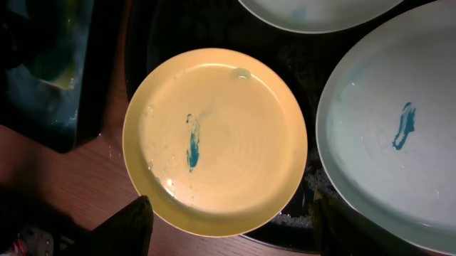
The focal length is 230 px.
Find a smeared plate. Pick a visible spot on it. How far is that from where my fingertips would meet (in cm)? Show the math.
Where the fingertips would meet: at (225, 211), depth ≈ 9.5 cm
Smeared plate: at (216, 135), depth ≈ 24.0 cm
Ahead = object depth − fingertip depth = 24.0 − 9.5 = 14.5 cm
Right of the fingertips ≈ -1.0 cm
Down from the fingertips ≈ -2.6 cm
Distance = √(ahead² + right² + down²) = √(14.5² + (-1.0)² + (-2.6)²) = 14.8 cm
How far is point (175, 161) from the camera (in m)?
0.250
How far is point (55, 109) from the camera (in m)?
0.316
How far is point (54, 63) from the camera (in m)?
0.301
